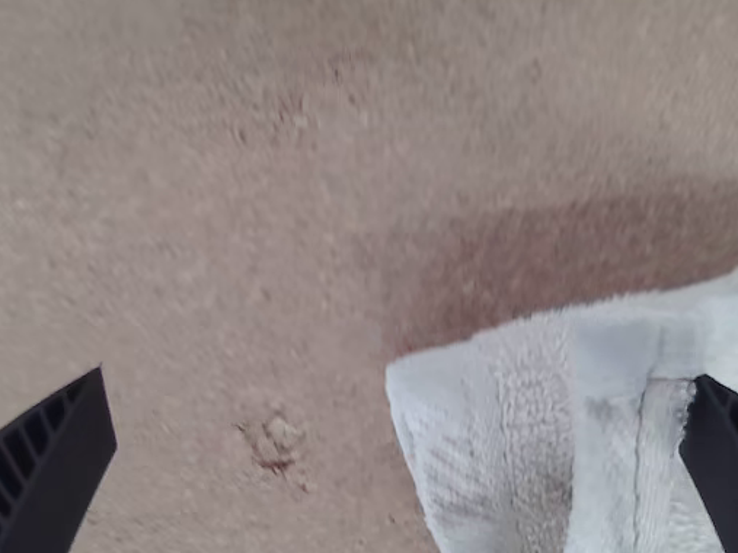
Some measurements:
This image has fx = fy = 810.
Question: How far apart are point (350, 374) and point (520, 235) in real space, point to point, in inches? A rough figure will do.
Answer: 2 inches or so.

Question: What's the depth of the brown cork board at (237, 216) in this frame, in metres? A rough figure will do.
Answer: Depth: 0.18 metres.

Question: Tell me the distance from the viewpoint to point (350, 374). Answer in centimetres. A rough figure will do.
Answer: That's 18 centimetres.

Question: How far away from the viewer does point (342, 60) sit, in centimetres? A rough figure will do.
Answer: Close to 18 centimetres.

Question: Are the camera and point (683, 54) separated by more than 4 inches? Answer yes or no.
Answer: Yes.

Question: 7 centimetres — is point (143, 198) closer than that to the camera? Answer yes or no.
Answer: No.

